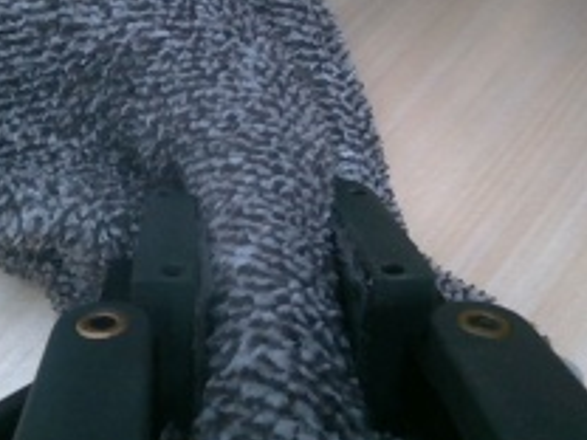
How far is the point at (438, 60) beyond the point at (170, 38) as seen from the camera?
2.7 inches
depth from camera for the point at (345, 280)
3.3 inches
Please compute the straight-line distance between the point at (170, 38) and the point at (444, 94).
3.3 inches
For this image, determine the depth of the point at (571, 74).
6.6 inches
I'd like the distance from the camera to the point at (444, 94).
6.1 inches
